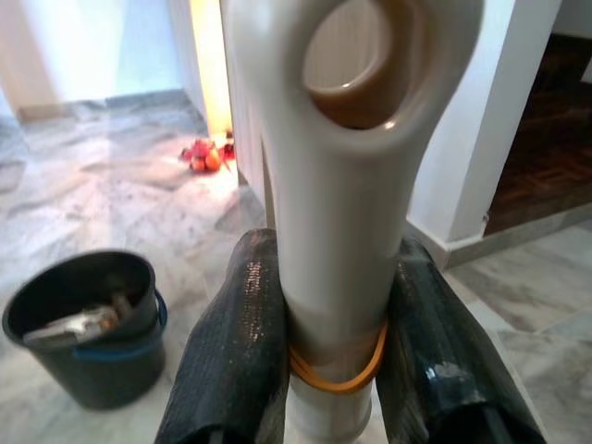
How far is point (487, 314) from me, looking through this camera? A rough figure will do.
~108 cm.
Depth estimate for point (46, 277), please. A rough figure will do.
~85 cm.
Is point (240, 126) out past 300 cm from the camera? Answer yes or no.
No.
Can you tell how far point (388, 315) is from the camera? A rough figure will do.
~7 cm.
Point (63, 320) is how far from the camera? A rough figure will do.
~83 cm.
